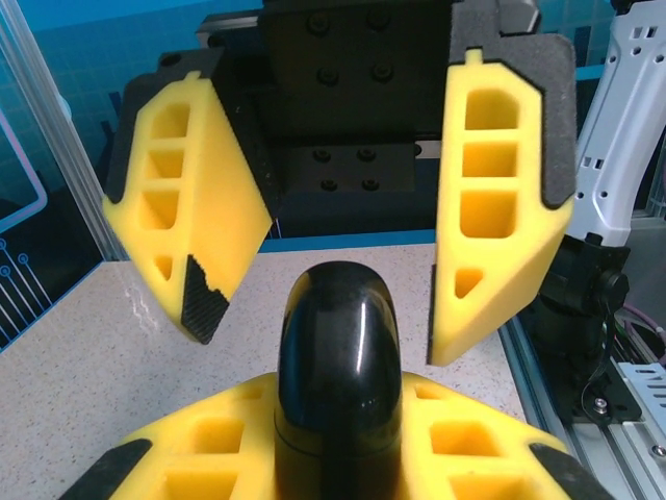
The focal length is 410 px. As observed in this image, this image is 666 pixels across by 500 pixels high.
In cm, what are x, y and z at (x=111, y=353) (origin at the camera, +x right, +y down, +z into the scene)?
(-30.6, 14.4, 55.6)

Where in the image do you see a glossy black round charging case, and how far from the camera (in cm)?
(338, 376), 5.6 cm

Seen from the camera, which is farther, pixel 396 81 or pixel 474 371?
pixel 474 371

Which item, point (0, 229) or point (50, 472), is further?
point (0, 229)

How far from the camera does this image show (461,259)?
78 millimetres

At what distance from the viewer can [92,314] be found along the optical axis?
2.131 ft

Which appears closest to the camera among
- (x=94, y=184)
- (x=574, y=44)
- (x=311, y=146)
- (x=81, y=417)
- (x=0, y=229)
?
(x=311, y=146)

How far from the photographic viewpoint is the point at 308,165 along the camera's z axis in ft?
0.486

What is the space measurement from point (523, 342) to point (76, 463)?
1.638 ft

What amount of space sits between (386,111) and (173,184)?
70 mm

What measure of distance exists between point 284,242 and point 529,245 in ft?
2.334

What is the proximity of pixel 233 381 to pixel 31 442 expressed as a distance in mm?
226

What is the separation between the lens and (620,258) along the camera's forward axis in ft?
1.199

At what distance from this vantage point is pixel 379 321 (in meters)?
0.063

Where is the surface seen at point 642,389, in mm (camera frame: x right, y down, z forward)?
(302, 136, 391)

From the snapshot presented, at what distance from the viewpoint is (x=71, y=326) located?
2.062 ft

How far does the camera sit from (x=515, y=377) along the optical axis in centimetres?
43.0

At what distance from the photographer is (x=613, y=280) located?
353 millimetres
